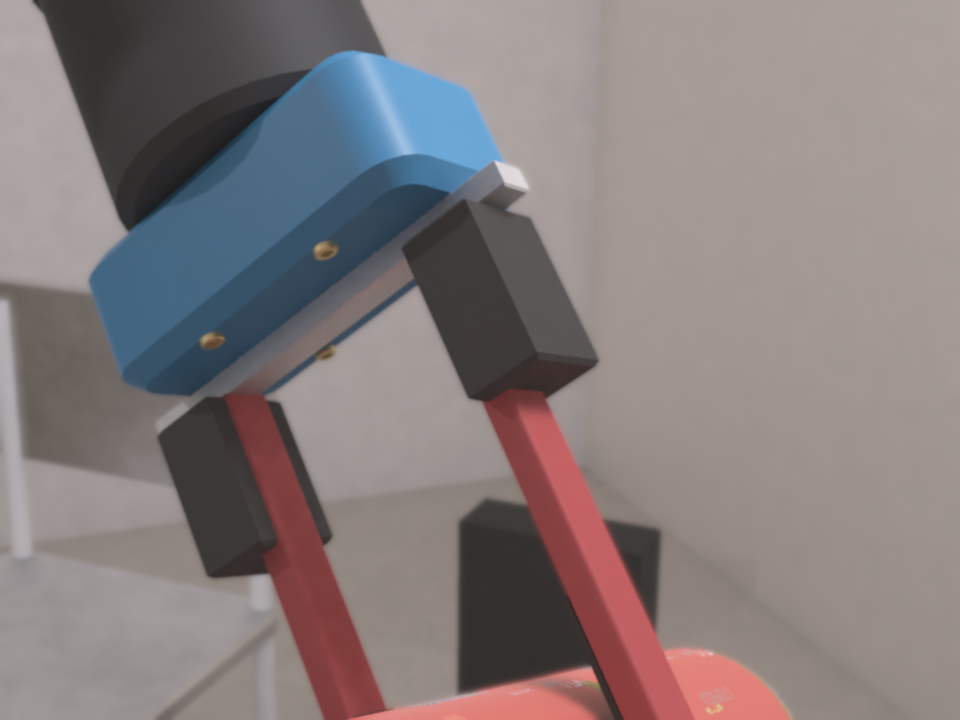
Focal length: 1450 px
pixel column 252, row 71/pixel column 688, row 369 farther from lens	Pixel column 688, row 369
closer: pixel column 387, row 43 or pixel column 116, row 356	Pixel column 116, row 356
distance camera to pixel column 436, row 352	3.38 meters
